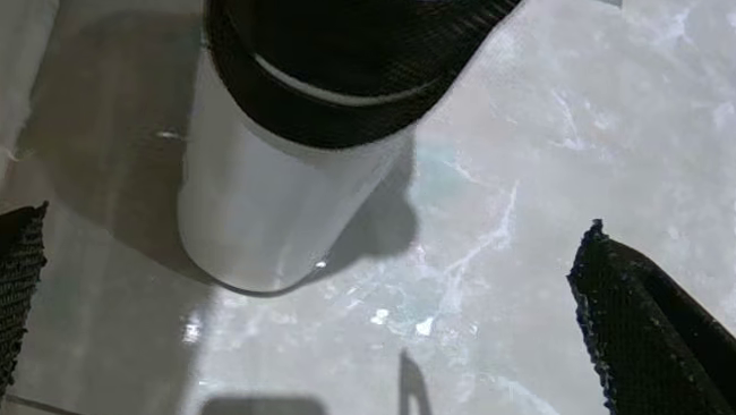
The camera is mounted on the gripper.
How far does the camera sit from the cleaner at (282, 164) (cm)? Digits only. 16.3
Tell me how far into the scene point (677, 120) sits, measured from the camera. Report lengths in cm. Digits only. 32.2
Which one's nearer, point (650, 378) or point (28, 61)? point (650, 378)
Could you tell me how far apart the cleaner at (282, 164) and point (145, 390) really are (cm)? Digits only. 10.7
So how far away from us is point (170, 174) in this picture (cm)? Digits only. 25.5
i need the depth for point (339, 27)
Report lengths in cm. Digits only. 11.8
